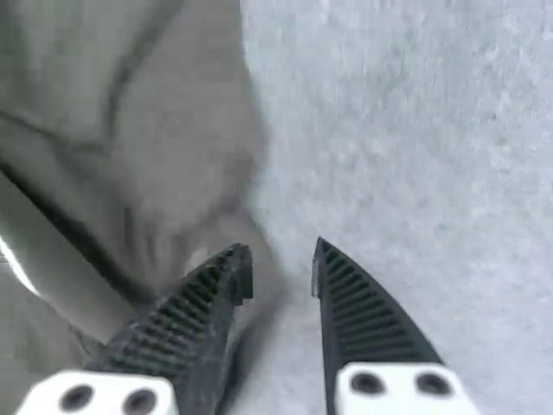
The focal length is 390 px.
What's the depth to point (482, 226)?

216 mm

What's the camera's distance to point (531, 22)?

196 mm

Estimate how far from the lens point (54, 194) is.

167 mm

Can you tell me which is farther away, point (538, 75) or point (47, 158)?

point (538, 75)

distance camera point (233, 399)

203 mm

For this image, determine the depth of point (103, 247).

177 mm

